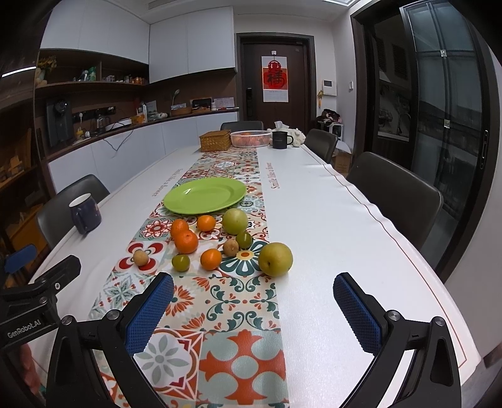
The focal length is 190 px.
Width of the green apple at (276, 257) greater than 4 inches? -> No.
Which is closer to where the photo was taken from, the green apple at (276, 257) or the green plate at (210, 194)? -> The green apple is nearer the lens.
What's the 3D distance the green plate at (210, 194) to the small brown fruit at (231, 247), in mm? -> Approximately 250 millimetres.
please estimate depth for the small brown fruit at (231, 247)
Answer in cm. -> 30 centimetres, roughly.
